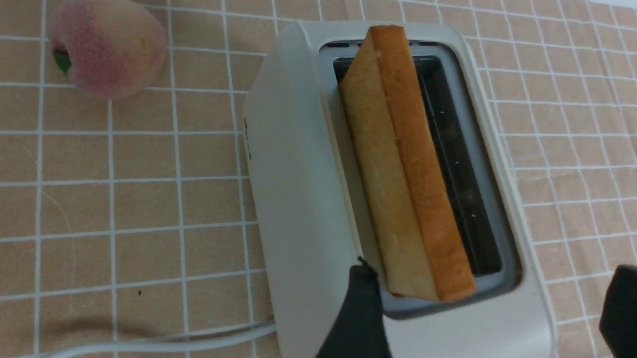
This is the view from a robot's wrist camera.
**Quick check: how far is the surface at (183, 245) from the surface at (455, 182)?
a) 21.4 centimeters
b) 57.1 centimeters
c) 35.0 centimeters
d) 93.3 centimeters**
a

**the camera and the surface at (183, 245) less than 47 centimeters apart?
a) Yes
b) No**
a

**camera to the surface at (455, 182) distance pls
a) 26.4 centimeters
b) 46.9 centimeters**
a

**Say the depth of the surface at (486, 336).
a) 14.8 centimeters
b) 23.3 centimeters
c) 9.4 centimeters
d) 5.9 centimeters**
b

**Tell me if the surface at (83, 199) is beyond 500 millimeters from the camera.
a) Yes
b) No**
b

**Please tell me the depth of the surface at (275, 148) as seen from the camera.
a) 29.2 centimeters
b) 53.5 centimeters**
a

